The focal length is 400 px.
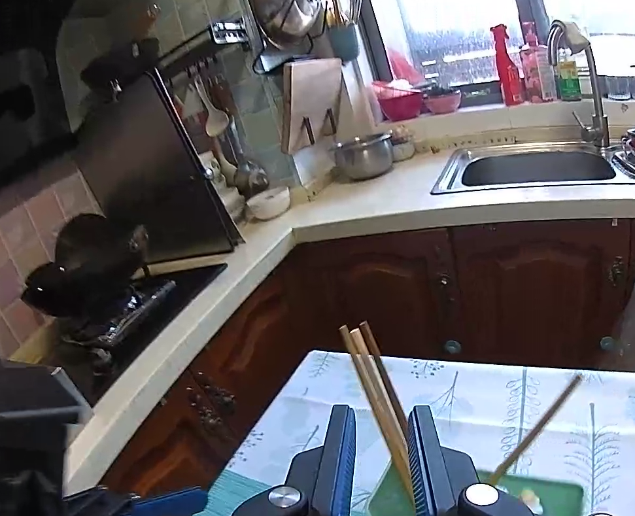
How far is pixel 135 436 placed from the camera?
1.660ft

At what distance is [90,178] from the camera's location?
1019 millimetres

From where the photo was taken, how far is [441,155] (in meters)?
1.149

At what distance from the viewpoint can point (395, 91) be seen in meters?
1.207

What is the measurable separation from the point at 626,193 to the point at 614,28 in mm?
802

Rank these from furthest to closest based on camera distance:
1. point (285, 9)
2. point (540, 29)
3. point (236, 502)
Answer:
point (540, 29)
point (285, 9)
point (236, 502)

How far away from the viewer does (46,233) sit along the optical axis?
0.925 meters

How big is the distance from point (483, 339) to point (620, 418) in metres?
0.511

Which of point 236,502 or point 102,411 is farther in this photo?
point 102,411

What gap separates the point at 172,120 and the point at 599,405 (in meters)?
0.875

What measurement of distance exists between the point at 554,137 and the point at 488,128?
0.212 metres

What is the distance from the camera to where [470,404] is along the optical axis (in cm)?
42.3

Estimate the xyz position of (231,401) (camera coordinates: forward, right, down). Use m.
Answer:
(0.699, -0.166, 0.259)

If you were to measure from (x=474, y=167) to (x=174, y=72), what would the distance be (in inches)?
34.24

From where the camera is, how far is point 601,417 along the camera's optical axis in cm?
32.9

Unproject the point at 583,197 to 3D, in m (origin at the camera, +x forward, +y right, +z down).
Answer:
(0.611, 0.475, -0.129)

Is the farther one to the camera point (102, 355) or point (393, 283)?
point (393, 283)

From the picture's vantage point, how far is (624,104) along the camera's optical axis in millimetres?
897

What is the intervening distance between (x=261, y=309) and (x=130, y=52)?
2.529 feet

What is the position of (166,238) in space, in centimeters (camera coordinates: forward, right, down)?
(97.7, -38.7, -5.9)

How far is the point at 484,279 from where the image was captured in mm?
767

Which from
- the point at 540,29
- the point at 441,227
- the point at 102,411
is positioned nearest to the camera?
the point at 102,411

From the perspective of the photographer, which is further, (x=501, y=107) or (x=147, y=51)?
(x=501, y=107)
